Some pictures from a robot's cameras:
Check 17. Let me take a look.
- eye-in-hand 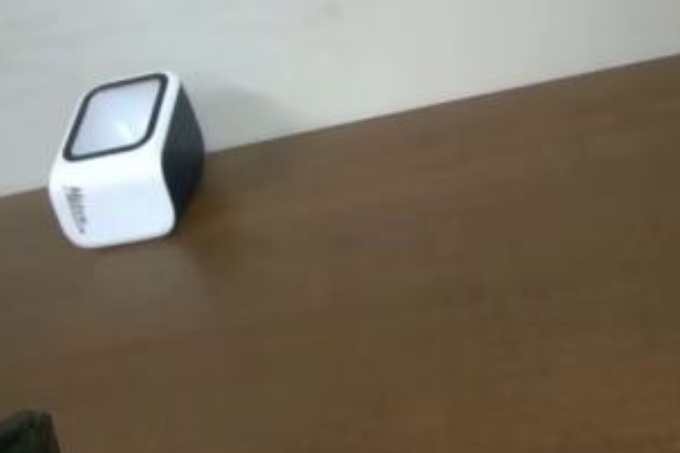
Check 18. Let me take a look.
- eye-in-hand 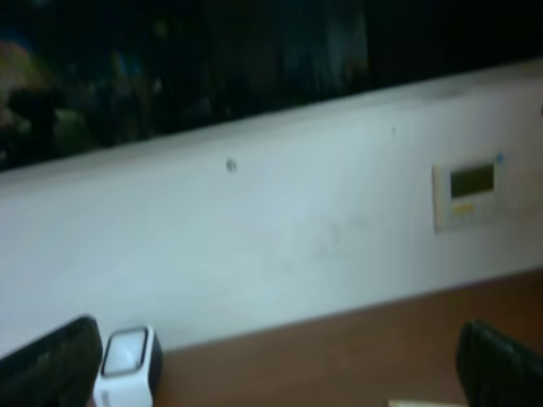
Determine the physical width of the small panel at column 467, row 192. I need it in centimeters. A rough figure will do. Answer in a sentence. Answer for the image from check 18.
Side to side, the width of the small panel at column 467, row 192 is about 12 centimeters.
